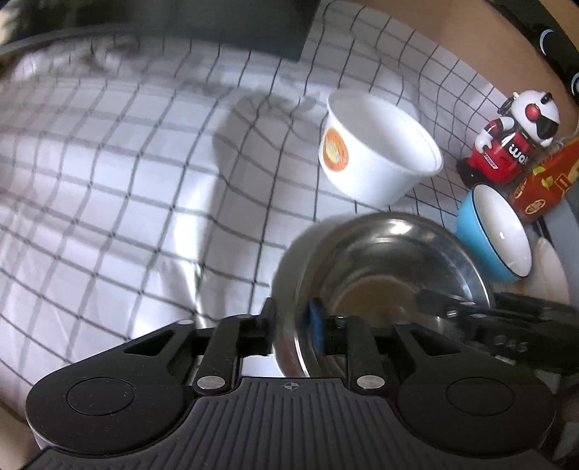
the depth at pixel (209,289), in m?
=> 0.196
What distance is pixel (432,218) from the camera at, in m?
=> 0.320
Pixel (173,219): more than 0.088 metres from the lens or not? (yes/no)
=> yes
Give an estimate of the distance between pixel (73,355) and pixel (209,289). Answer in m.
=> 0.129
